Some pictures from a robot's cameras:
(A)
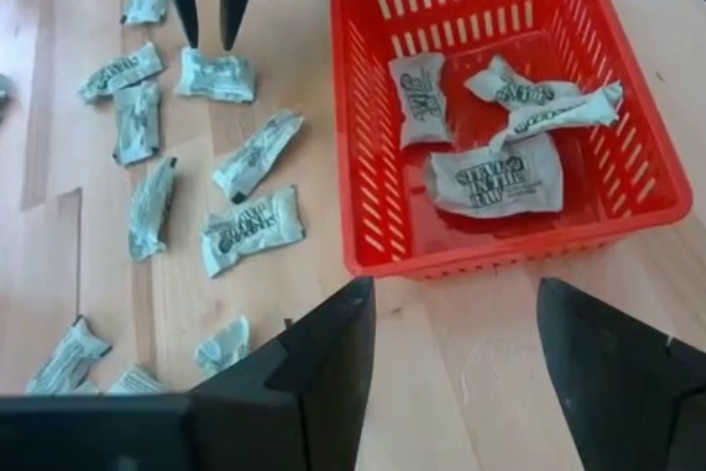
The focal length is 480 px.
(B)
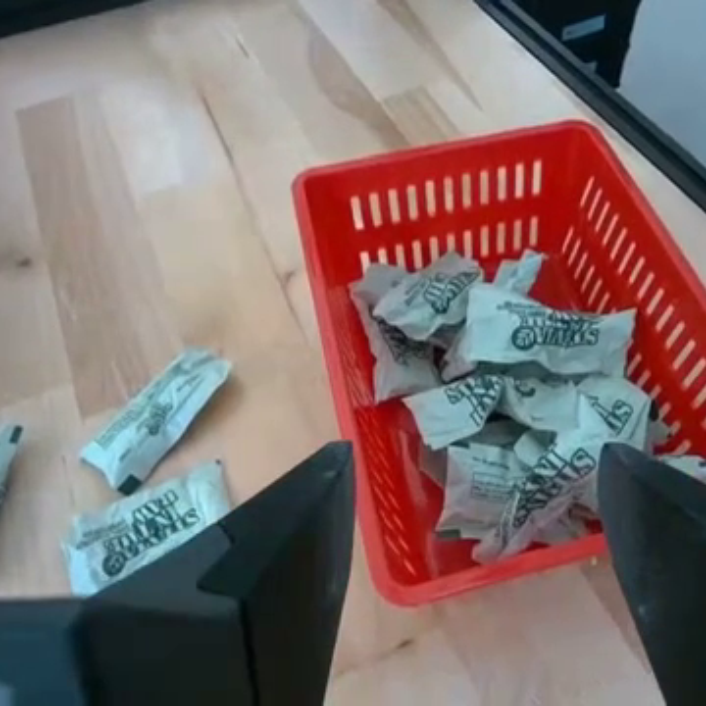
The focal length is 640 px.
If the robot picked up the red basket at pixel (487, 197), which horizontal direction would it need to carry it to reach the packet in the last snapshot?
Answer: Left
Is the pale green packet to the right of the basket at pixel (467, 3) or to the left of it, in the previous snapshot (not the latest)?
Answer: Left
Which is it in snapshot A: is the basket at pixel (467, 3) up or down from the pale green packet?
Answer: Up
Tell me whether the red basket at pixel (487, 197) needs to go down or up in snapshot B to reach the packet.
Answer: Down
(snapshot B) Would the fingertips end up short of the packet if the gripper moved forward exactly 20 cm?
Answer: No
